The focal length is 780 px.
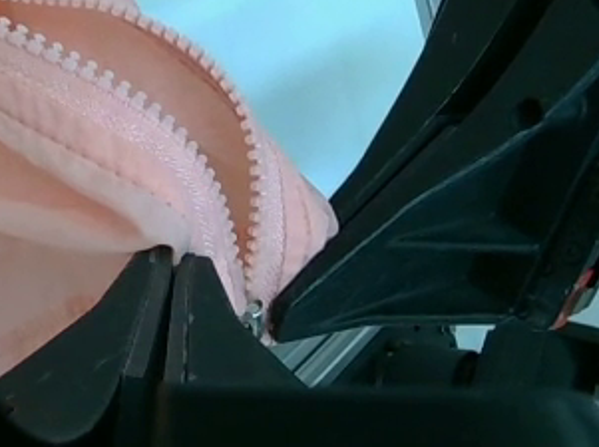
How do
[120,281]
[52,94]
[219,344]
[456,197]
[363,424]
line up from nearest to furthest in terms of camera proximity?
1. [363,424]
2. [219,344]
3. [120,281]
4. [52,94]
5. [456,197]

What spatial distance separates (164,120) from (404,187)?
0.067m

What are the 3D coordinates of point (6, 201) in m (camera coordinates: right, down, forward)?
(-0.070, -0.005, 0.179)

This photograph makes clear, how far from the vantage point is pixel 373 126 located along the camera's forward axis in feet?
1.843

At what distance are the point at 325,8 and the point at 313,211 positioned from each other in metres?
0.358

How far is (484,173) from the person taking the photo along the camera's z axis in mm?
204

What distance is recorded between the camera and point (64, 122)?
0.513 ft

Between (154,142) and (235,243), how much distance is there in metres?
0.030

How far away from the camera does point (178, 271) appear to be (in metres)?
0.129

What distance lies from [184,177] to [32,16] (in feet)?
0.182

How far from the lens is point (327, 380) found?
50.1cm

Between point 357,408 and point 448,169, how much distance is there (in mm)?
168

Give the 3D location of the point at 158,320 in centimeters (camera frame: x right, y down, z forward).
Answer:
(-1.9, 1.3, 10.5)

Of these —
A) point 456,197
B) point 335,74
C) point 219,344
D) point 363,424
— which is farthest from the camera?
point 335,74

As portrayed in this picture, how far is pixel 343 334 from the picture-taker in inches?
20.35

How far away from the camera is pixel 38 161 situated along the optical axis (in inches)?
6.39

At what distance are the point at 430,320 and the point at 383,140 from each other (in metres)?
0.053

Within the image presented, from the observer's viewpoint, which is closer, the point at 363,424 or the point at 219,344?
the point at 363,424

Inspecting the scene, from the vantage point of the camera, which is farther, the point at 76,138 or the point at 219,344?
the point at 76,138

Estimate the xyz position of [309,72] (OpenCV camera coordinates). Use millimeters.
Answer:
(6, -98, 504)

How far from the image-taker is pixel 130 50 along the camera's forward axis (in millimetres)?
176

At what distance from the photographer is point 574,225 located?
220 millimetres
